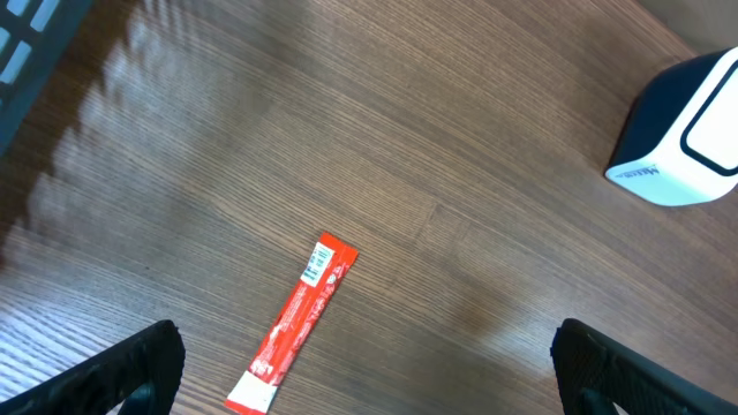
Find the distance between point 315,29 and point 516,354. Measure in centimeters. Approximately 34.4 cm
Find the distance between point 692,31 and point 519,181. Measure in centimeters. Approximately 26.4 cm
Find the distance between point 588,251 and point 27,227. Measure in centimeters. Approximately 47.6 cm
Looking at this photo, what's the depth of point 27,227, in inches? Approximately 10.5 in
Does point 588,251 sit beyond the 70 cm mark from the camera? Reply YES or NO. NO
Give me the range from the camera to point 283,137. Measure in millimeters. Approximately 306 mm
